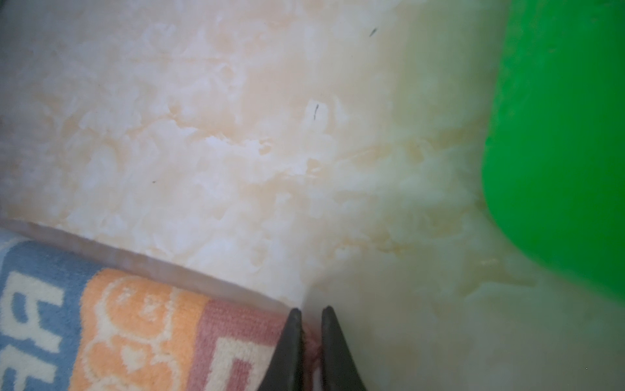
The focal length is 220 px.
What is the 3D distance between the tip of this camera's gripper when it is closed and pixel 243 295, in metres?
0.035

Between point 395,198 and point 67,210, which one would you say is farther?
point 67,210

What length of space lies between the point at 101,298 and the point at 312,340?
0.355ft

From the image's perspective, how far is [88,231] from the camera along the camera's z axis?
13.2cm

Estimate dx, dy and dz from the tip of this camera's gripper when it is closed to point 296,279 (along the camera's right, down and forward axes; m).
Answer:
(-0.006, -0.013, 0.009)

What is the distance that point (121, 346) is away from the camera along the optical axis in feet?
0.351

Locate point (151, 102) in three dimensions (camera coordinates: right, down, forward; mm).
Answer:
(-98, -54, 135)

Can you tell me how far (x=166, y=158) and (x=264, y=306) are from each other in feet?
0.315

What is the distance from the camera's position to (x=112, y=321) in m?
0.108

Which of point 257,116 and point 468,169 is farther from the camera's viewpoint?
point 257,116

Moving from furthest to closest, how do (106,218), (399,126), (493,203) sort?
(106,218) > (399,126) > (493,203)

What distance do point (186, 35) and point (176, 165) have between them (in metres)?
0.079

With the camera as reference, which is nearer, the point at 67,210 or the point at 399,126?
the point at 399,126

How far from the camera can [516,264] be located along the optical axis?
0.287 ft

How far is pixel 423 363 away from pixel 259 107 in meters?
0.135

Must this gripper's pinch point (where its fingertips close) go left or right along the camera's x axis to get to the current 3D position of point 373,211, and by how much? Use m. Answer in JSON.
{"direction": "right", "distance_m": 0.030}

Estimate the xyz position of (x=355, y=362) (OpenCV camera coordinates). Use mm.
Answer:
(19, 67, 94)

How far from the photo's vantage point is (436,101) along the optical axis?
0.334 feet

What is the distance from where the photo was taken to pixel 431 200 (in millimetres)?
97

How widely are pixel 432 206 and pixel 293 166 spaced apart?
2.62 inches

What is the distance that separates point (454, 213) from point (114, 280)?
168 millimetres

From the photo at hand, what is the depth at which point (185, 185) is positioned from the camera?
12.3 cm

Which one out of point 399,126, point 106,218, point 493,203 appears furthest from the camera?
point 106,218

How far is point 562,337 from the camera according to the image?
81 mm

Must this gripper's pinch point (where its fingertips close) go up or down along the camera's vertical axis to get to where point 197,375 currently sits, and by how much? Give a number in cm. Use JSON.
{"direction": "down", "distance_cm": 2.7}

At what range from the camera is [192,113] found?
12.8 centimetres

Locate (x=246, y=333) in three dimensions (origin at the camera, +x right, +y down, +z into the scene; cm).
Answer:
(-2.9, 5.8, 9.9)
